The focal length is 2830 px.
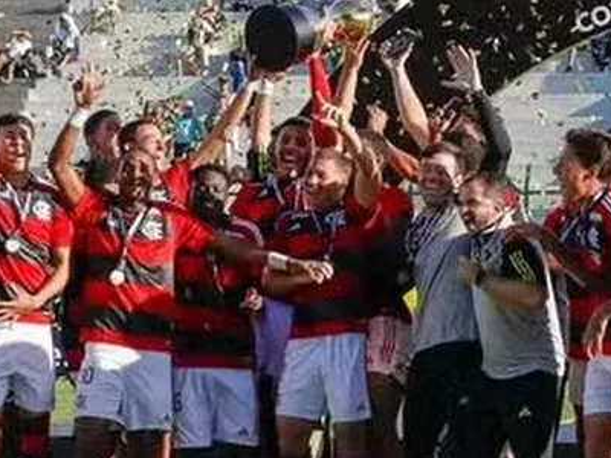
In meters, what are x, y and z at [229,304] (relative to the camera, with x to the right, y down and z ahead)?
(-0.35, 0.35, 13.23)

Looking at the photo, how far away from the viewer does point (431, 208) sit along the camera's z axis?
40.9 feet

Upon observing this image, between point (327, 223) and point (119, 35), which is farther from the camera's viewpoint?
point (119, 35)

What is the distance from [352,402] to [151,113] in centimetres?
219

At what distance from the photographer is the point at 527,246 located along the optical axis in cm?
1168

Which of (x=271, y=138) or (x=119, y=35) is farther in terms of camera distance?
(x=119, y=35)

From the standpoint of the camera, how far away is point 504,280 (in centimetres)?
1169

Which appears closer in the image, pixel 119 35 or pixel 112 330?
pixel 112 330

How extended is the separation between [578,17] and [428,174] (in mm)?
2467

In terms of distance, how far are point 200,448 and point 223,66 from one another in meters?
26.1

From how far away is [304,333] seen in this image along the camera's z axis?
42.3 feet

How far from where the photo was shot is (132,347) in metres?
12.8

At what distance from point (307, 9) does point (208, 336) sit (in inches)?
70.9

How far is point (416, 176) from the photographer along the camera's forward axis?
43.8 ft

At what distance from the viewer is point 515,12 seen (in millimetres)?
14571

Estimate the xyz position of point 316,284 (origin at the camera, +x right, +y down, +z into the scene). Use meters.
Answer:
(0.05, 0.25, 12.70)

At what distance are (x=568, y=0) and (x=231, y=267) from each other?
257 centimetres

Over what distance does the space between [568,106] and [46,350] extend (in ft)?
94.6

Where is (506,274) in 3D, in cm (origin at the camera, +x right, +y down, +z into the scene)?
(83, 19, 1171)

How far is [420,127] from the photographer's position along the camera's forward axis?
44.3ft

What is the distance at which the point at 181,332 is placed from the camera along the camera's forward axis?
43.1 ft
